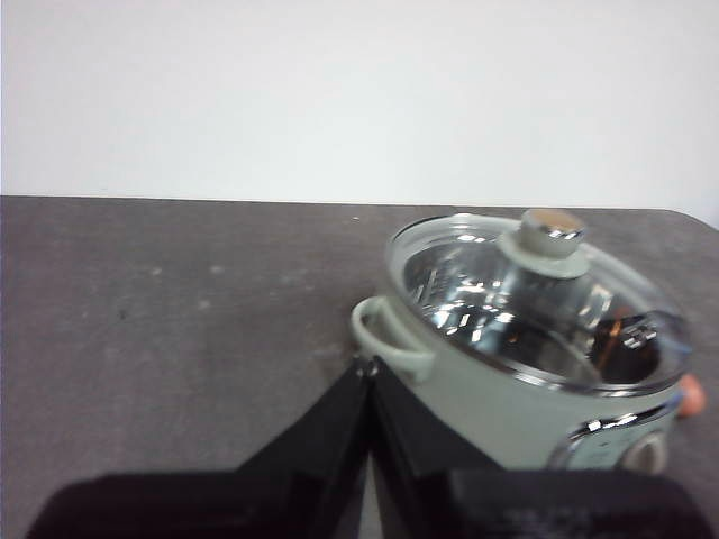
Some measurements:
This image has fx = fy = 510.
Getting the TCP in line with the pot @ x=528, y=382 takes 96 millimetres to the right and 99 millimetres down.
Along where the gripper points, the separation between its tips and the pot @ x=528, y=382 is 148 millimetres.
